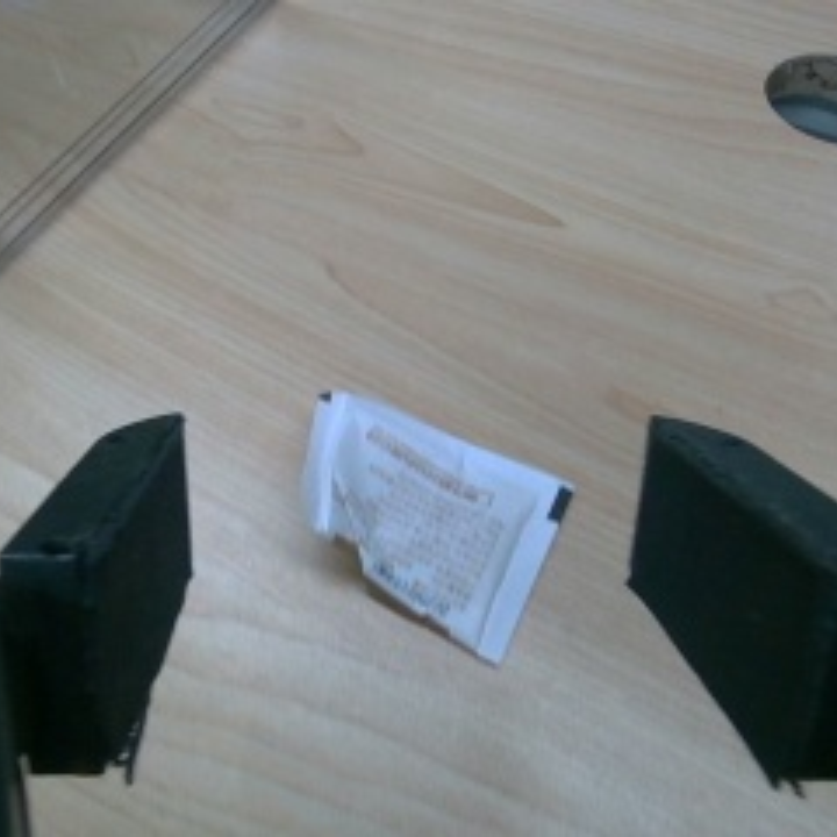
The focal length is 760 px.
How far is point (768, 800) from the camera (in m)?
0.157
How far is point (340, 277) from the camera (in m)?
0.229
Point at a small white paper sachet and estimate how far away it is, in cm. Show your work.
Pixel: (448, 514)
Edges: (306, 477), (534, 574)
Size in the image = √((534 − 306)² + (574 − 477)²) = 248 px
Actual size ≈ 6.0 cm
Distance = focal length × actual size ÷ size in the image = 760 × 6.0 ÷ 248 = 18.4 cm
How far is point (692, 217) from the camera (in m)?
0.237
